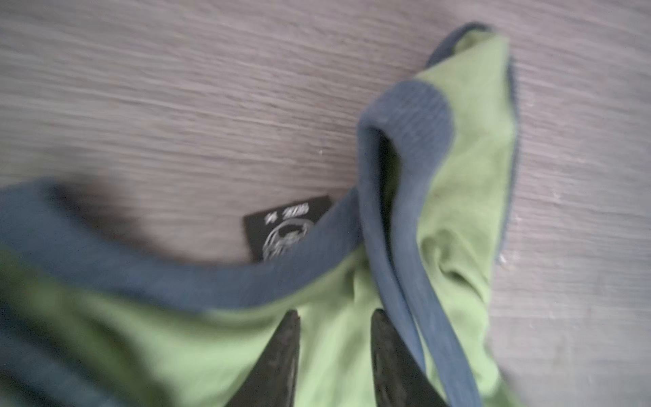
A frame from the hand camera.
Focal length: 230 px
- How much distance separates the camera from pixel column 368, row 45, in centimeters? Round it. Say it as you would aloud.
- ten centimetres
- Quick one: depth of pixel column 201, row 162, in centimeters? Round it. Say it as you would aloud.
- nine centimetres
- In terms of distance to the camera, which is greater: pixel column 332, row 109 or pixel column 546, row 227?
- pixel column 546, row 227
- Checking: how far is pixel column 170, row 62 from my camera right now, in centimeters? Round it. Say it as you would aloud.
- nine centimetres
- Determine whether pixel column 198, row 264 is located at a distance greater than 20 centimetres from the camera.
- no
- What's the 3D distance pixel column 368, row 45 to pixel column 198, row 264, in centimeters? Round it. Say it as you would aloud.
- eleven centimetres
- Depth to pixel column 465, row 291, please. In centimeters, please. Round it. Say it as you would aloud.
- ten centimetres
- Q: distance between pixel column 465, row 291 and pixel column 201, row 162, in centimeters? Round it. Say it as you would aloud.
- twelve centimetres
